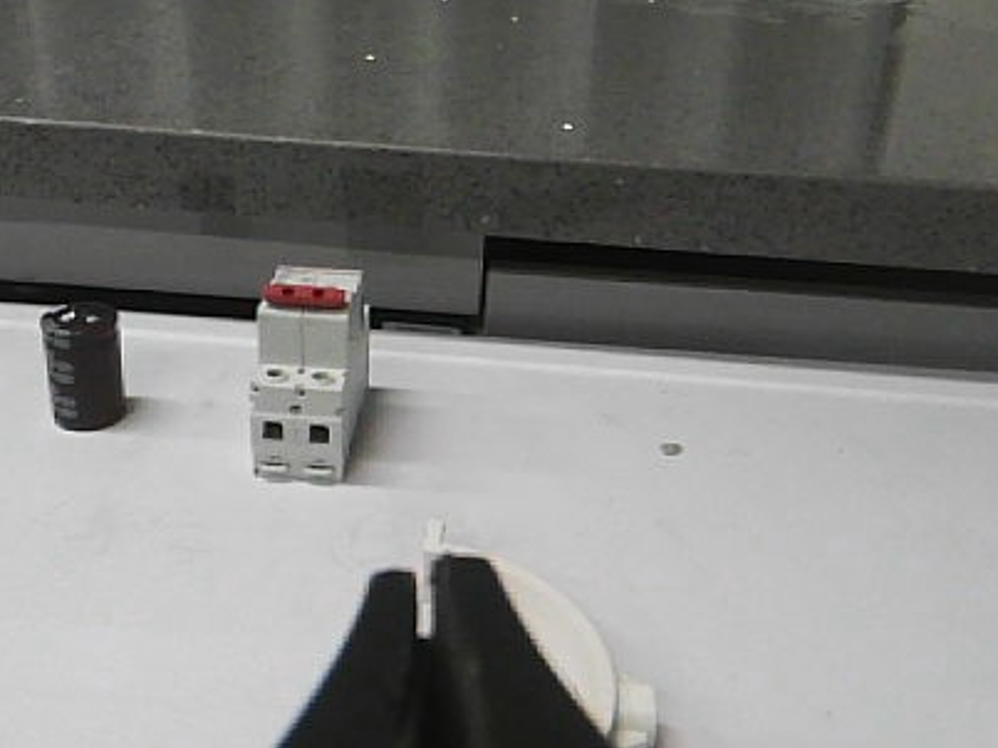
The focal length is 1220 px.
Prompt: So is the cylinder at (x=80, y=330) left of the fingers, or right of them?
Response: left

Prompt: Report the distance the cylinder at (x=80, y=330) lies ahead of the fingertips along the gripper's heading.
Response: 36.1 cm

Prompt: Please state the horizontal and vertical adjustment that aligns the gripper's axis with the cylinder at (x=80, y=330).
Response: 14.4 cm left, 10.4 cm down

